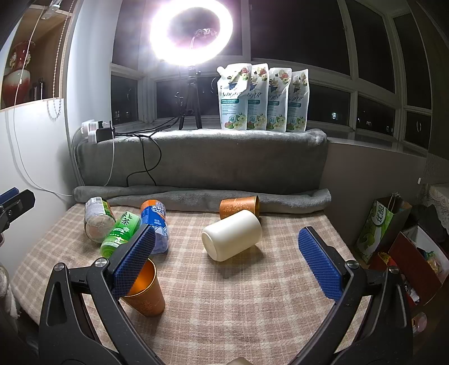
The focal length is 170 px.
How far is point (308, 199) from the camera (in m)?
0.408
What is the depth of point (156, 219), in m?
0.315
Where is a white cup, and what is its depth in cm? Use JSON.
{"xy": [225, 238], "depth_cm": 27.0}
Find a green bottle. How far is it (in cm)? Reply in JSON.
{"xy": [125, 227], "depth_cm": 29.2}
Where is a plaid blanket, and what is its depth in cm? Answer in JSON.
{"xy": [258, 306], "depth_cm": 20.0}
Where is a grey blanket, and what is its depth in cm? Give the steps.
Position in the image: (175, 198)
Endpoints: (202, 189), (202, 211)
Apparent size = 211 - 189 = 22 px
Physical size ≈ 5.7 cm
Distance = focal length · physical size / apparent size = 170 · 5.7 / 22 = 44.0 cm
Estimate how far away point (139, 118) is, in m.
1.067
